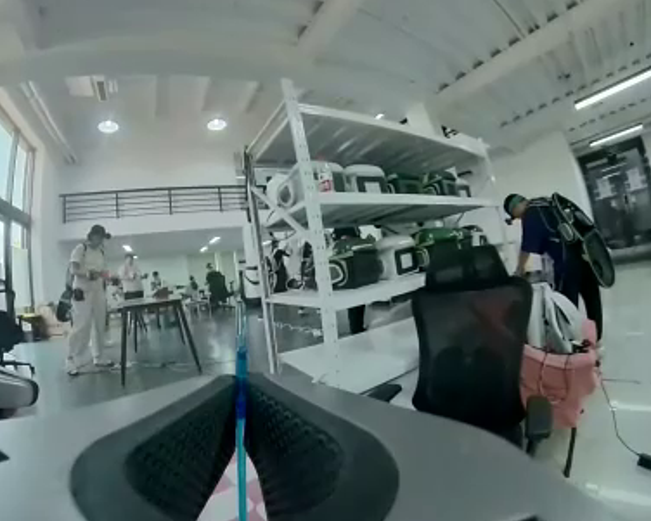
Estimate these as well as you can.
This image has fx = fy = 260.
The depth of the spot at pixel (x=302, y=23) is 156 cm.
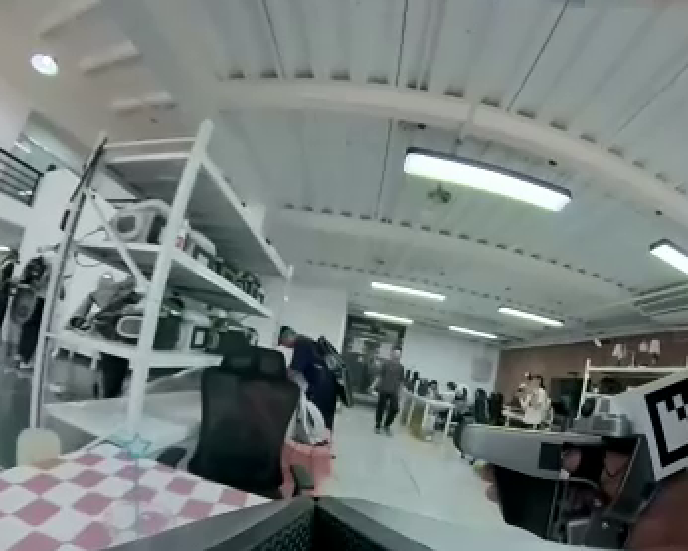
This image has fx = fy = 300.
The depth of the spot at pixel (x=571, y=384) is 435 cm.
